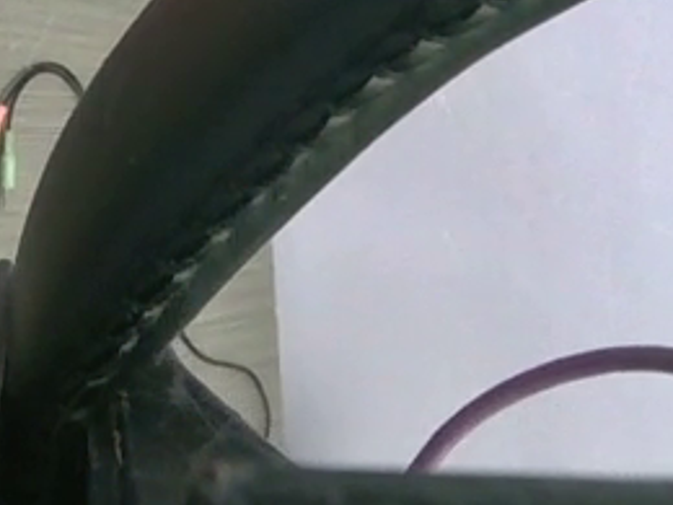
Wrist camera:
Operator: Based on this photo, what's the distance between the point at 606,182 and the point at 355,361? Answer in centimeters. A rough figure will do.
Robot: Roughly 23 centimeters
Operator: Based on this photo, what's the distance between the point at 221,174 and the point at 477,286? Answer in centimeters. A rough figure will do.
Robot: Roughly 79 centimeters
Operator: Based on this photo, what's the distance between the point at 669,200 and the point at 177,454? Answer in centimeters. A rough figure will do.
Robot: Roughly 76 centimeters
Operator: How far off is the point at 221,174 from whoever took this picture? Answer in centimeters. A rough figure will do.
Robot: Roughly 8 centimeters
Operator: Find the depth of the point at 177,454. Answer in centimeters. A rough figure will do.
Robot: Roughly 9 centimeters
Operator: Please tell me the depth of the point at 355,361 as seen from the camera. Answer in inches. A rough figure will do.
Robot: Roughly 36 inches
